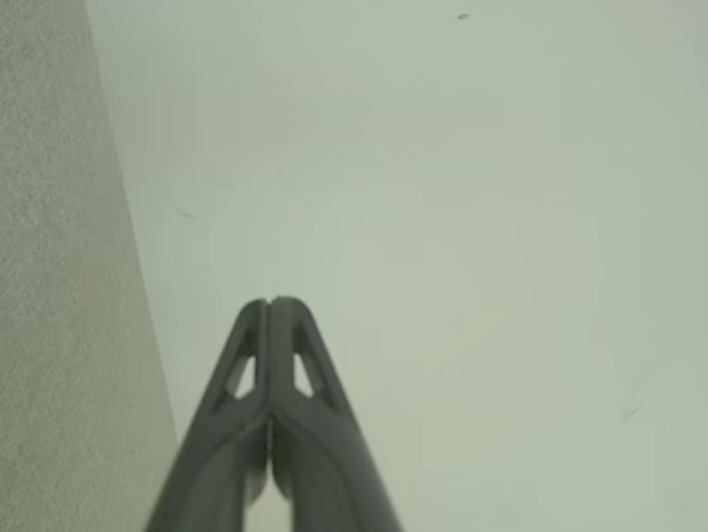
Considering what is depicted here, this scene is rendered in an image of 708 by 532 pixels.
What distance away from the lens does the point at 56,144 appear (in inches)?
12.37

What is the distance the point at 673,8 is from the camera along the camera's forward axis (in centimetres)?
52.6

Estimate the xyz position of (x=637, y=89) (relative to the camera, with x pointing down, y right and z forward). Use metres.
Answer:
(-0.147, 0.236, 0.558)

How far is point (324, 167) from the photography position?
1.908 feet

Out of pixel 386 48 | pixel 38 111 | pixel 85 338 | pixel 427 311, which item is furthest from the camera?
pixel 427 311

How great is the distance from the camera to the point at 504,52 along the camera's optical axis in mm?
540

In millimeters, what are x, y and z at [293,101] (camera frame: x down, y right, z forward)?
(-145, -53, 549)

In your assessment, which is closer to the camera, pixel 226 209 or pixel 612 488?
pixel 226 209

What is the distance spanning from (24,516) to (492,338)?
1.671 feet

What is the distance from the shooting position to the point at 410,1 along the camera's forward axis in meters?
0.517

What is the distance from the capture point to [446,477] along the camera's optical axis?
76.1 centimetres

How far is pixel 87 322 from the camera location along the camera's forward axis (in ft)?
1.169

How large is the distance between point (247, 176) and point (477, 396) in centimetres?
35.5

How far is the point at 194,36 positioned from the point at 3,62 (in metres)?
0.279

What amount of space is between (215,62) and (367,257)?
0.236 metres

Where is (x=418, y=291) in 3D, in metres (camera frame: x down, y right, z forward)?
(0.027, 0.066, 0.648)

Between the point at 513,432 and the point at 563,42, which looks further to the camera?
the point at 513,432

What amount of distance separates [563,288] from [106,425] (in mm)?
459

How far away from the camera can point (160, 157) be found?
1.843 feet

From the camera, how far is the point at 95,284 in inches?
14.68

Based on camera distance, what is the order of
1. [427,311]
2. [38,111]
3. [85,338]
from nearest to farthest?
1. [38,111]
2. [85,338]
3. [427,311]

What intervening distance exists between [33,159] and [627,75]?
47.7 cm

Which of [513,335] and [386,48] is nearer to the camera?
[386,48]
